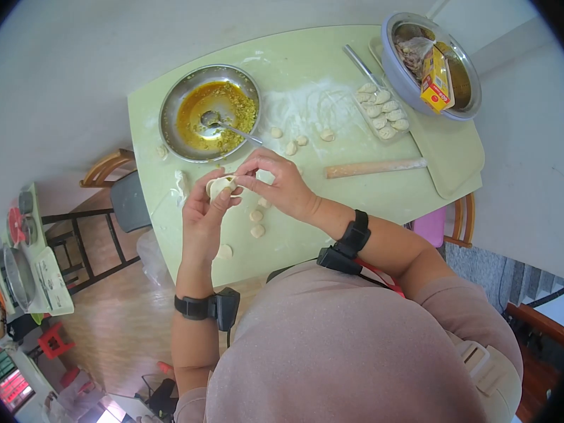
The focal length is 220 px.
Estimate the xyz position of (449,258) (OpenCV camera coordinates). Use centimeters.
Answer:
(113.9, 31.3, 112.3)

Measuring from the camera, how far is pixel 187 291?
11.02 inches

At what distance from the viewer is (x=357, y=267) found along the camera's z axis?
0.32m

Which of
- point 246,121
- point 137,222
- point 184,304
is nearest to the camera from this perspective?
point 184,304

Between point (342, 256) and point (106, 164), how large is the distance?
0.99 meters

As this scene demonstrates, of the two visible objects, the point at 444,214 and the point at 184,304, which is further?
the point at 444,214

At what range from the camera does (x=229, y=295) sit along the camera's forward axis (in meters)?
0.30

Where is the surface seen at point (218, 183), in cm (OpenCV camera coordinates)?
(-8.9, -3.9, 29.5)

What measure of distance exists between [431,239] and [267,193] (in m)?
1.04

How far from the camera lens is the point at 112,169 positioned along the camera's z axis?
2.451 ft

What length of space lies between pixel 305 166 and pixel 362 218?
214 millimetres

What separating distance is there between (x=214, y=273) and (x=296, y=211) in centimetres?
30.4

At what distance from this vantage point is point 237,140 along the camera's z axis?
43.8cm

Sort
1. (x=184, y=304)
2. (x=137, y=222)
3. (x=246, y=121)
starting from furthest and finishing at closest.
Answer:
(x=137, y=222)
(x=246, y=121)
(x=184, y=304)

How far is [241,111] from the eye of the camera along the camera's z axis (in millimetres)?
461

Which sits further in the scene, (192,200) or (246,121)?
(246,121)

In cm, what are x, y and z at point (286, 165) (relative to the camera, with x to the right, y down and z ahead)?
(0.7, -6.1, 28.3)

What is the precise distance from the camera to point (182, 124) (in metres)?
0.46

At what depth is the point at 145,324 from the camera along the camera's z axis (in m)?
1.18

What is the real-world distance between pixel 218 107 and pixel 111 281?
1.46 metres

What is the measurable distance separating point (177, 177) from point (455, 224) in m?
1.24

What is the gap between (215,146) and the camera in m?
0.47

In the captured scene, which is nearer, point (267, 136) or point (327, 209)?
point (327, 209)
